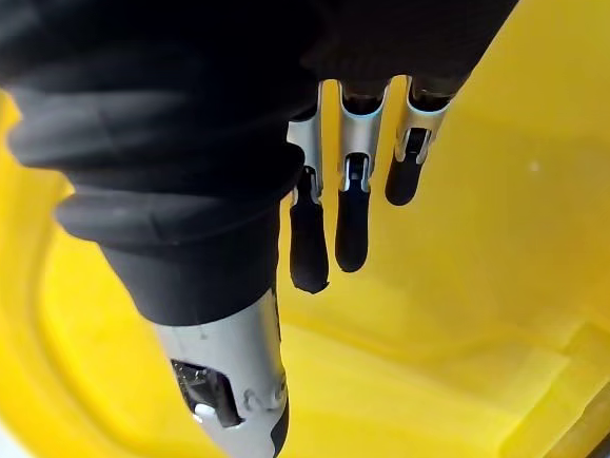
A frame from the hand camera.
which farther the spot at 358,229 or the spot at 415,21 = the spot at 358,229
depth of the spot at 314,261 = 141mm
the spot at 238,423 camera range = 78mm
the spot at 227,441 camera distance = 82mm
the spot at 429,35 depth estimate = 66mm
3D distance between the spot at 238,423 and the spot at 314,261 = 74mm
